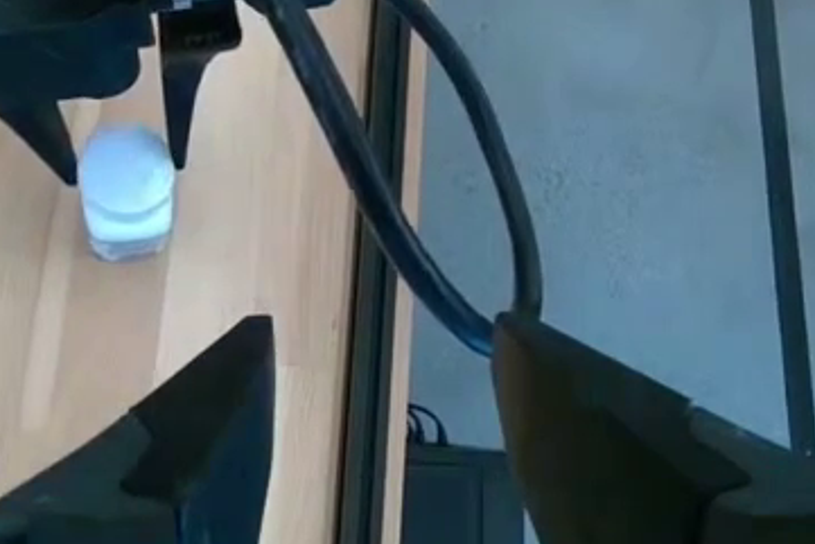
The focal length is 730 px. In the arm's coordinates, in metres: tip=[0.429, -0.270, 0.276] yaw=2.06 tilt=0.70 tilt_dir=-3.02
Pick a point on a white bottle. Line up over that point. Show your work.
White bottle: pixel (125, 165)
Going straight down, the gripper lands at: (180, 415)
Gap right in the image ≈ -0.038 m
Gap up in the image ≈ 0.097 m
Image right, in the arm's axes = (cos(yaw), sin(yaw)) = (cos(2.06), sin(2.06)) = (-0.470, 0.883)
Image up, in the arm's axes = (-sin(yaw), cos(yaw)) = (-0.883, -0.470)
Move = gap right × image right + gap up × image up = -0.038 × (-0.470, 0.883) + 0.097 × (-0.883, -0.470) = (-0.068, -0.079) m
Goal = tip + move = (0.429, -0.270) + (-0.068, -0.079) = (0.361, -0.349) m
Distance to move = √((-0.068)² + (-0.079)²) = 0.104 m
Already lined up (within 0.02 m)? 0.104 ≥ 0.02, so no
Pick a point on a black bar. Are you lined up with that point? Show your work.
Black bar: pixel (387, 109)
Going straight down, the gripper lands at: (180, 415)
Gap right in the image ≈ 0.108 m
Gap up in the image ≈ 0.173 m
Image right, in the arm's axes = (cos(yaw), sin(yaw)) = (cos(2.06), sin(2.06)) = (-0.470, 0.883)
Image up, in the arm's axes = (-sin(yaw), cos(yaw)) = (-0.883, -0.470)
Move = gap right × image right + gap up × image up = 0.108 × (-0.470, 0.883) + 0.173 × (-0.883, -0.470) = (-0.204, 0.014) m
Goal = tip + move = (0.429, -0.270) + (-0.204, 0.014) = (0.225, -0.256) m
Distance to move = √((-0.204)² + 0.014²) = 0.204 m
Lined up (within 0.02 m)? 0.204 ≥ 0.02, so no
